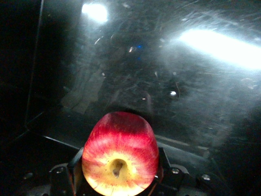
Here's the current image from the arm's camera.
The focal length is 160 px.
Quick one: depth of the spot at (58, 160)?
Around 181 millimetres.
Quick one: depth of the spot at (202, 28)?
Around 141 millimetres.
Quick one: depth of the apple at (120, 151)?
Around 121 millimetres.
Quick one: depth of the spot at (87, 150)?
Around 126 millimetres.
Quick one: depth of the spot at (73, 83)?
Around 172 millimetres.
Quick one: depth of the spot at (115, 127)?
Around 131 millimetres.
